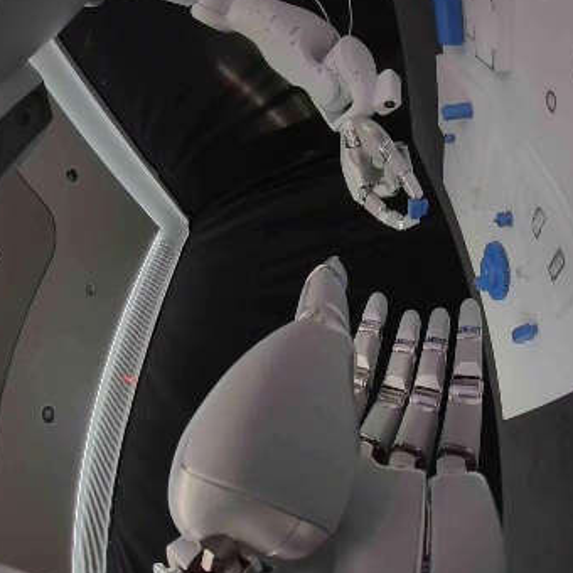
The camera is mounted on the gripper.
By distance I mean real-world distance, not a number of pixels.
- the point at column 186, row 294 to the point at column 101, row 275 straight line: 52cm
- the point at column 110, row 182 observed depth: 115cm
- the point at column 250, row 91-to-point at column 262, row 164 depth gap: 29cm
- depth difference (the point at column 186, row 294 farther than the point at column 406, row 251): 58cm
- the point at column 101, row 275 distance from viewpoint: 106cm
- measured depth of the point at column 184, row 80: 102cm
